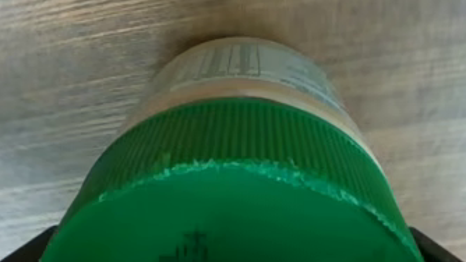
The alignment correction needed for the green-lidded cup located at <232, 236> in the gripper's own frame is 0 inches right and 1 inch up.
